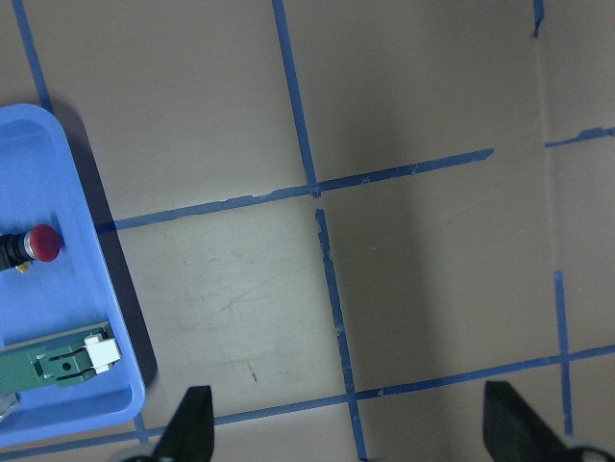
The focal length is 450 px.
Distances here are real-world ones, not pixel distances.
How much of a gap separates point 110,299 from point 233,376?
0.15 metres

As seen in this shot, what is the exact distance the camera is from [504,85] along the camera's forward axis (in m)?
0.44

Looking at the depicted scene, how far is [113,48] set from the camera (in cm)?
42.2

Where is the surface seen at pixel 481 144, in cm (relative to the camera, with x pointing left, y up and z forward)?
(-17.3, 8.8, 44.9)

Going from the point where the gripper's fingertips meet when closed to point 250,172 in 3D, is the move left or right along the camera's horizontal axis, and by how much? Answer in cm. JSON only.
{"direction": "left", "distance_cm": 7.3}

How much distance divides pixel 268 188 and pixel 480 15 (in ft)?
0.86

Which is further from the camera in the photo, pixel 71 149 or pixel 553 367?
pixel 553 367

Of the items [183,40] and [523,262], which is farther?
[523,262]

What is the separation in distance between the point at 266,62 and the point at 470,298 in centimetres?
32.3

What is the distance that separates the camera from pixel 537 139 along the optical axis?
449mm

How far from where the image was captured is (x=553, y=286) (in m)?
0.48

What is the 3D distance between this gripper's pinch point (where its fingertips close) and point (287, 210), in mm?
310

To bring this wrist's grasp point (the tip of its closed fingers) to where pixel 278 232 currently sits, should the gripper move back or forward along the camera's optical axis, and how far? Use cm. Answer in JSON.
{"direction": "forward", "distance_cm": 30.1}

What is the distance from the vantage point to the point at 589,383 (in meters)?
0.51

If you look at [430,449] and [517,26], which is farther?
[430,449]

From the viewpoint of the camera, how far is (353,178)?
0.45m

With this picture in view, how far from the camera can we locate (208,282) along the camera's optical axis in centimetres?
47.0

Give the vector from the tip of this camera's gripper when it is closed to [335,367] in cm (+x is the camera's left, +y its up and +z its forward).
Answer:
(-1.6, -9.1, 33.3)

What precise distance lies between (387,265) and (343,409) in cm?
17.4

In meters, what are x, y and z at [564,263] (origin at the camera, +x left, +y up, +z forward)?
(-0.272, -0.033, 0.476)

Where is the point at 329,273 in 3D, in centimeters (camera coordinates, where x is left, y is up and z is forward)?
(-2.0, -4.3, 47.2)

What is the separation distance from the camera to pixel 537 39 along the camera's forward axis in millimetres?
430

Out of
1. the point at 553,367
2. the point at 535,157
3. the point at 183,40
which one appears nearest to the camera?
the point at 183,40

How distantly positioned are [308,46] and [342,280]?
236 mm

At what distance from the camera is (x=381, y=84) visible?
17.12 inches

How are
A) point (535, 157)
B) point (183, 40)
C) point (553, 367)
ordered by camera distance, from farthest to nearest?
point (553, 367), point (535, 157), point (183, 40)

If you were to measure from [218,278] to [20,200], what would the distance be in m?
0.21
